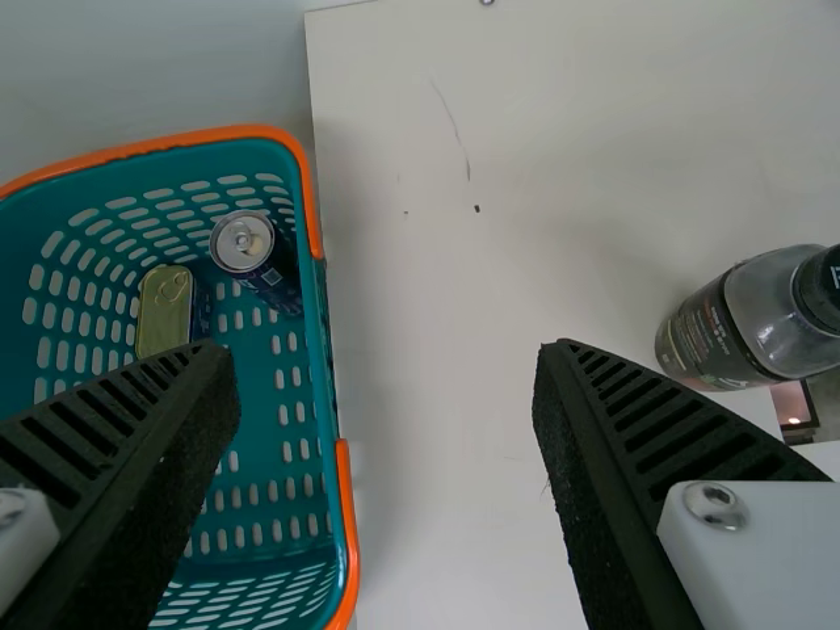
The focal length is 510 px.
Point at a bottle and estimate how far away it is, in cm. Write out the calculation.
Location: (763, 324)
Edge pixels: (741, 264), (761, 384)
Span in the image = sqrt((761 - 741)**2 + (384 - 264)**2) = 122 px
Physical span ~ 6.4 cm
Distance = focal length * physical span / span in the image = 510 * 6.4 / 122 = 26.8 cm
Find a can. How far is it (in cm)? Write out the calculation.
Location: (250, 248)
Edge pixels: (244, 287), (284, 238)
Span in the image = sqrt((284 - 244)**2 + (287 - 238)**2) = 63 px
Physical span ~ 5.2 cm
Distance = focal length * physical span / span in the image = 510 * 5.2 / 63 = 42.1 cm
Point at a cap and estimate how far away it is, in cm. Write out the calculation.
Location: (818, 274)
Edge pixels: (817, 253), (817, 326)
Span in the image = 326 - 253 = 73 px
Physical span ~ 3.2 cm
Distance = focal length * physical span / span in the image = 510 * 3.2 / 73 = 22.4 cm
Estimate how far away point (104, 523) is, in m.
0.068
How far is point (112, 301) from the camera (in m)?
0.496
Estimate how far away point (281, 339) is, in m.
0.545
